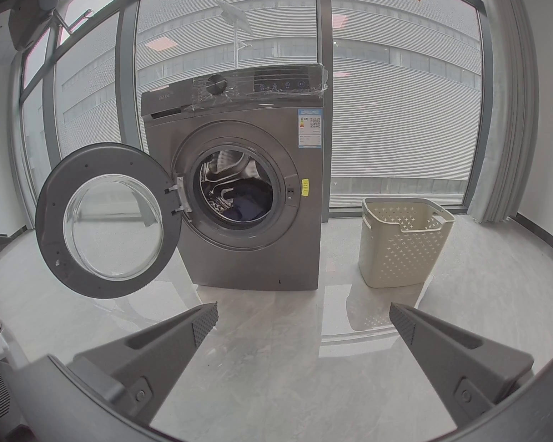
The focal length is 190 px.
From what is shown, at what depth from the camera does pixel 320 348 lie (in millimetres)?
550

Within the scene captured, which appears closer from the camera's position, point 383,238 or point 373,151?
point 383,238

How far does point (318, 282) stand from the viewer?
825 millimetres

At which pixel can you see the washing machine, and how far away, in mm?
[256, 265], 730 mm

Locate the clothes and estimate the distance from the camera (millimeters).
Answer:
[244,202], 742 millimeters

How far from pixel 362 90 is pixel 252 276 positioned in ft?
4.101

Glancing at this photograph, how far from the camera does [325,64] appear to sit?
82.6 centimetres

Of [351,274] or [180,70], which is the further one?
[180,70]

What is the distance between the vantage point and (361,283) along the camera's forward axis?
781 millimetres

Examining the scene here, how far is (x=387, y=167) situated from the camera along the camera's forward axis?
1192 mm

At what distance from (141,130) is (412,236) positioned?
1.910m

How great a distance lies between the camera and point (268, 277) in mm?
754

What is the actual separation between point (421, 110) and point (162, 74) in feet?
6.250

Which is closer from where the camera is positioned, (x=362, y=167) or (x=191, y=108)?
(x=191, y=108)

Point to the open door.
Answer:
(52, 224)

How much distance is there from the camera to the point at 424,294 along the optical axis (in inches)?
25.47

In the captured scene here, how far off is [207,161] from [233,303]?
57.7 centimetres

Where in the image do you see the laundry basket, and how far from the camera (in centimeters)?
[402,245], 60.5 centimeters

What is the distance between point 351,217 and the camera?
4.386 feet

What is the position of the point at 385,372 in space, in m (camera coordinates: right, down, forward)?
(0.325, 0.488, 0.425)

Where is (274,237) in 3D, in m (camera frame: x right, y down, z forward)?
(-0.009, 0.057, 0.657)
